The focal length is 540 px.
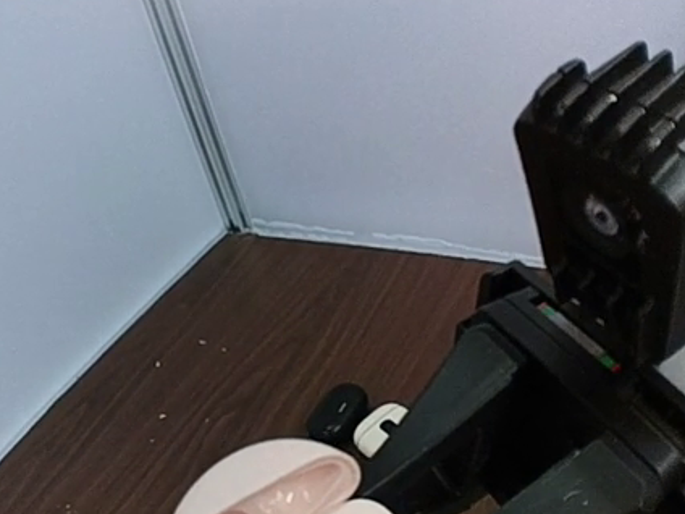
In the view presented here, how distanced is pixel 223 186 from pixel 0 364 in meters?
0.43

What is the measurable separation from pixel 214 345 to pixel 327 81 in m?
0.35

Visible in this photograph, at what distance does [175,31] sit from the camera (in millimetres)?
707

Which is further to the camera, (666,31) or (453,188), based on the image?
(453,188)

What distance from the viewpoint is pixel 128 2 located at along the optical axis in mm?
650

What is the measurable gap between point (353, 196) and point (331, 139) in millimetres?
86

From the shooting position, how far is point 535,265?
63.3 centimetres

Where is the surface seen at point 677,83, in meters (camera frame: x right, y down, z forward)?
(0.051, -0.027, 0.069)

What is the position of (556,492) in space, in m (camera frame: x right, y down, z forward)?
(0.048, 0.050, 0.105)

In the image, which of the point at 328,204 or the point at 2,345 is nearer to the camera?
the point at 2,345

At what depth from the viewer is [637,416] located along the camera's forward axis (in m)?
0.11

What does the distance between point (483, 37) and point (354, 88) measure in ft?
0.58

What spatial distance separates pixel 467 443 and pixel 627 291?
0.07 metres

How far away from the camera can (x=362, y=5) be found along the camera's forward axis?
58.5 cm

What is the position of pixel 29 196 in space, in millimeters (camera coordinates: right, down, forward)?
(-360, -77, 558)

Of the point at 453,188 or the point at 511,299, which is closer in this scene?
the point at 511,299

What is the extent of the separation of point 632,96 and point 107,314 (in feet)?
2.29

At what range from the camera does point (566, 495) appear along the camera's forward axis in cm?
10.4

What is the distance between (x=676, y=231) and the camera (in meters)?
0.07

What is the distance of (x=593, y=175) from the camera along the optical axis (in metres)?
0.08

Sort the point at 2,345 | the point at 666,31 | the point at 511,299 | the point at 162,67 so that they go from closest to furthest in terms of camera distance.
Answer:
the point at 511,299 → the point at 666,31 → the point at 2,345 → the point at 162,67

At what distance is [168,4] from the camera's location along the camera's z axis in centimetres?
68.6

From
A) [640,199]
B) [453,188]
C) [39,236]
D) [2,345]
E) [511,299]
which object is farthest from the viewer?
[453,188]
